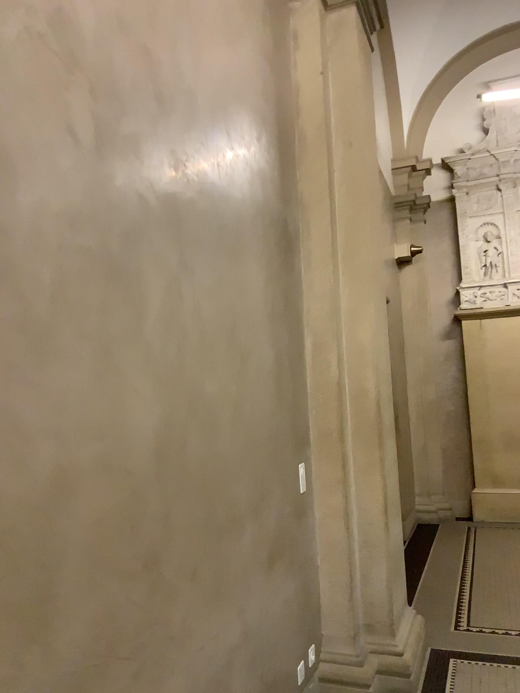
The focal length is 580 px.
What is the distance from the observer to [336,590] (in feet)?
10.2

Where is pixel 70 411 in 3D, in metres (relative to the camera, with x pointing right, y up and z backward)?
(-0.44, -0.16, -1.34)

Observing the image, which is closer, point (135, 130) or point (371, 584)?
point (135, 130)

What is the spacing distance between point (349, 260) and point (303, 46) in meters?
1.27

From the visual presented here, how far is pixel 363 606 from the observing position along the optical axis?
10.5 feet

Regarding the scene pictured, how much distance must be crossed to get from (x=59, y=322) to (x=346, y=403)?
85.6 inches

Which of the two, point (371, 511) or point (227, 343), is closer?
point (227, 343)

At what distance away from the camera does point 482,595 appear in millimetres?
4418

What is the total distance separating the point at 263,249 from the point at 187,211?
0.77m

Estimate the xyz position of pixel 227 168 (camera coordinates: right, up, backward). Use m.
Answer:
(-0.14, 0.73, -2.38)

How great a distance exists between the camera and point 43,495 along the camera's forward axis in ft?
4.05

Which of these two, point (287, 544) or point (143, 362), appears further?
point (287, 544)

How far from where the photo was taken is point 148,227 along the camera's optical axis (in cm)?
175

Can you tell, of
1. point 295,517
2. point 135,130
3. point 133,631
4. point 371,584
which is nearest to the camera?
point 133,631

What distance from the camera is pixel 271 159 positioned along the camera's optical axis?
296cm

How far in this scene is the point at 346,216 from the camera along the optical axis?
3.35 meters

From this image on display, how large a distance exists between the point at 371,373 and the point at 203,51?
6.39ft

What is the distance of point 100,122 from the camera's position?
1547mm

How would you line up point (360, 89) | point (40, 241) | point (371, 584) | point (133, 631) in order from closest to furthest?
point (40, 241)
point (133, 631)
point (371, 584)
point (360, 89)

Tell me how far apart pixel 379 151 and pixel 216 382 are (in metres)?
2.15

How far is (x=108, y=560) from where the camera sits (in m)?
1.43

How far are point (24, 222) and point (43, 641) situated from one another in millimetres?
888

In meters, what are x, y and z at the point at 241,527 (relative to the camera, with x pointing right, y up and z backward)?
(-0.08, -0.71, -2.23)
